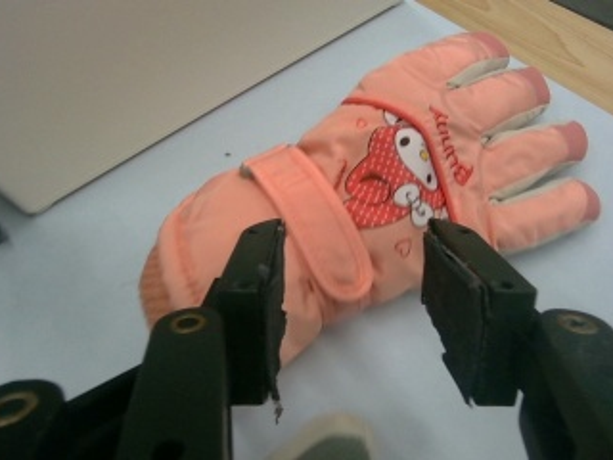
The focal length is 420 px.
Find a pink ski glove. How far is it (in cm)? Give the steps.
Pixel: (422, 152)
Edges: (320, 125), (397, 294)
Apparent size = √((397 - 320)² + (294 - 125)²) = 186 px
Real size ≈ 7.5 cm
Depth = focal length × real size / apparent size = 420 × 7.5 / 186 = 16.9 cm
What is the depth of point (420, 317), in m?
0.180
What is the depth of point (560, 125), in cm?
19.6
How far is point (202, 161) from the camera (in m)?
0.233
